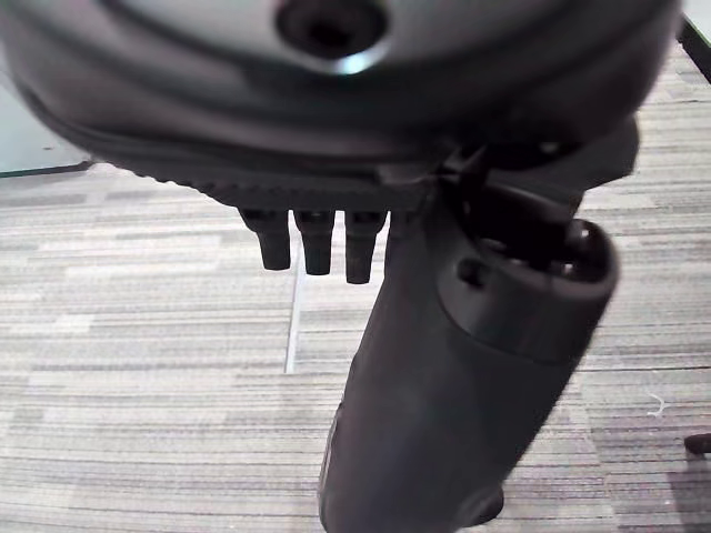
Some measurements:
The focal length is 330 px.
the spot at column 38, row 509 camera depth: 19.6 inches
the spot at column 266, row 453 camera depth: 20.4 inches
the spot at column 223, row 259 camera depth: 27.3 inches
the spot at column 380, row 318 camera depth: 3.5 inches
